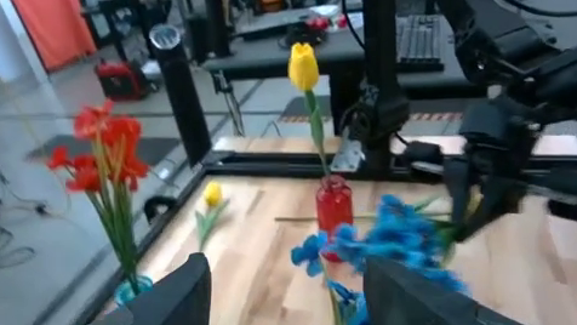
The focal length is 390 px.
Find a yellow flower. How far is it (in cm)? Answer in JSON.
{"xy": [302, 66], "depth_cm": 40.3}
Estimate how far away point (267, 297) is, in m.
0.57
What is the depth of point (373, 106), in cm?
66.3
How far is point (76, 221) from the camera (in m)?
2.41
